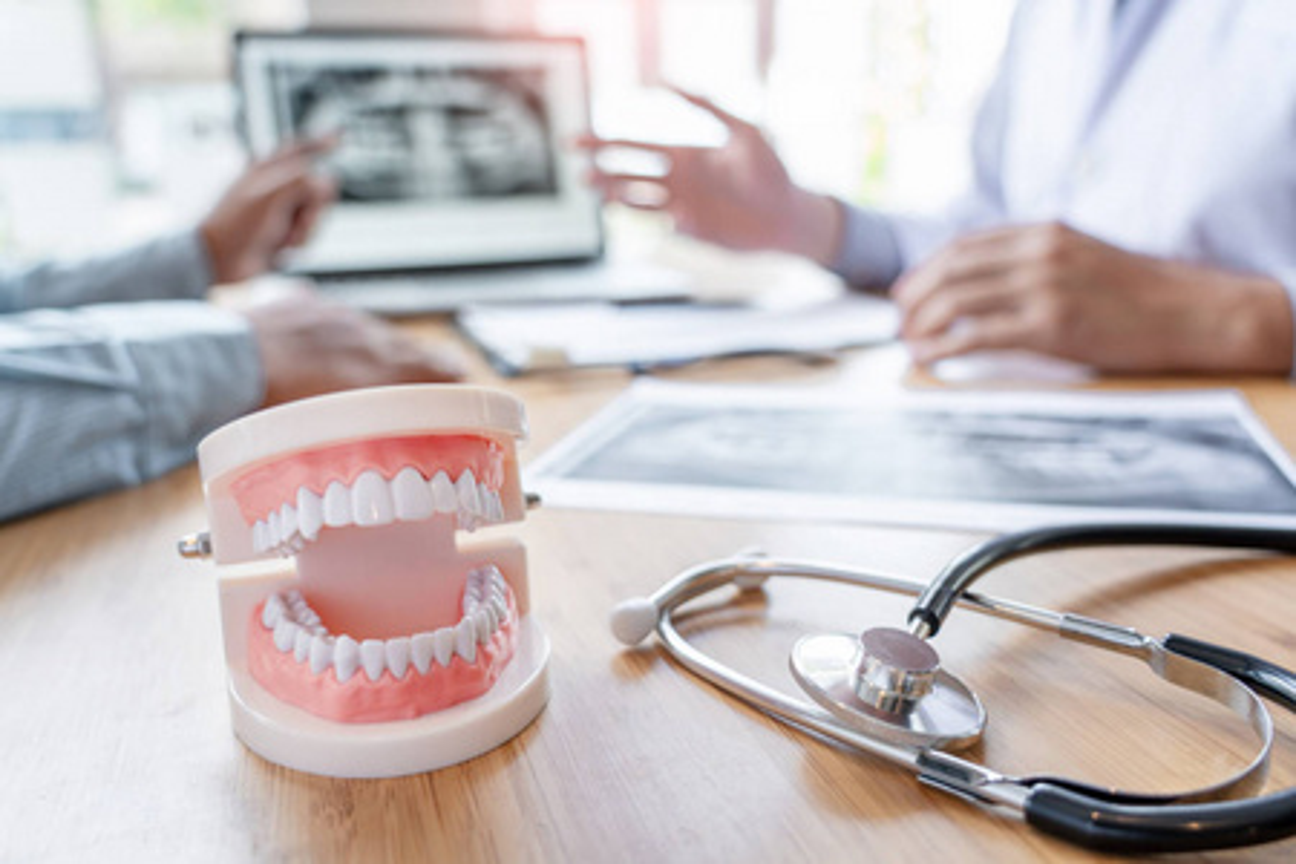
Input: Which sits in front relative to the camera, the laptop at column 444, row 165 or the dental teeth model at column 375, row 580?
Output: dental teeth model
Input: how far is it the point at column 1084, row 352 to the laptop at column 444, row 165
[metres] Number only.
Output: 0.455
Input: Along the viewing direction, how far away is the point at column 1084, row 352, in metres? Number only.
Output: 0.582
